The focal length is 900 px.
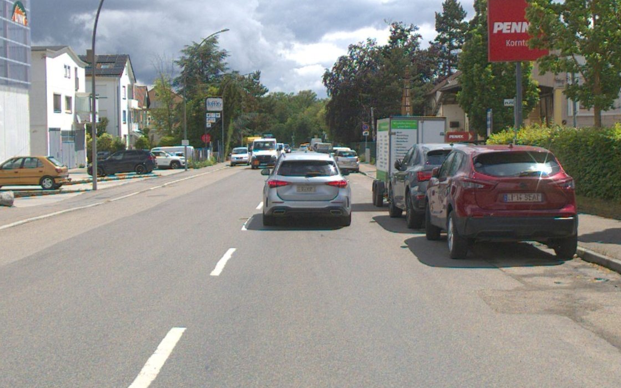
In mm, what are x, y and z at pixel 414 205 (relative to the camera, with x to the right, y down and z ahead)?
(2061, 229, 17803)

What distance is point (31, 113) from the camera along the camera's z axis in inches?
2824

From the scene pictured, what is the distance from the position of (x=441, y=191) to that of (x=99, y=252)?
553 cm

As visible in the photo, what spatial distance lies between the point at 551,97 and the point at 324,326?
44.8 m

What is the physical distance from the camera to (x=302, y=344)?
7.39 metres

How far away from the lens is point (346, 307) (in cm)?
909

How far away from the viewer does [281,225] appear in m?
18.9

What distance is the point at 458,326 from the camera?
815 centimetres

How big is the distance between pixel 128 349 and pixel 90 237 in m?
10.5

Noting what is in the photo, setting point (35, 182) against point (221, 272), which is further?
point (35, 182)

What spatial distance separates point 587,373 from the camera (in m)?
6.39

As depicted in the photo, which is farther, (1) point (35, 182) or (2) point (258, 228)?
(1) point (35, 182)

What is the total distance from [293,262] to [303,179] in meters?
4.61

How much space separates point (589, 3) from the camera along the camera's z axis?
22.0m

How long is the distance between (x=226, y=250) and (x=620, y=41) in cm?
1305

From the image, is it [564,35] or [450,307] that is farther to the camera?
[564,35]

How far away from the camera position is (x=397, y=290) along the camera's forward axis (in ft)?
33.8

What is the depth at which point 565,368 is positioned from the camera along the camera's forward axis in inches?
259

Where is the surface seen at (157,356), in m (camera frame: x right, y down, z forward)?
(-1.18, 1.19, 6.99)

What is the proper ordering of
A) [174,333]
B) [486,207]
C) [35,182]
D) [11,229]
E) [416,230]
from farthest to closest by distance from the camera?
[35,182] → [11,229] → [416,230] → [486,207] → [174,333]

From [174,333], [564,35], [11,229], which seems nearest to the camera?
[174,333]

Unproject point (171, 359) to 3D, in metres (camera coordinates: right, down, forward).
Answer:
(-1.07, 1.21, 6.97)

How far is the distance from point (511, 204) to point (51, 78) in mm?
65788
